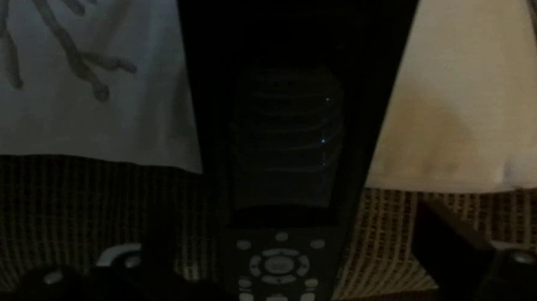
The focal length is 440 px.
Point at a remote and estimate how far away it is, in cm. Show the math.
Position in the image: (279, 261)
Endpoints: (222, 273), (336, 270)
Apparent size = √((336 - 222)² + (273 - 270)²) = 114 px
Real size ≈ 5.4 cm
Distance from the camera = focal length × real size / apparent size = 440 × 5.4 / 114 = 20.8 cm
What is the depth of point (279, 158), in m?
0.16
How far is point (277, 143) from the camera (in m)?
0.15
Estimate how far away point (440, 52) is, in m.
0.16
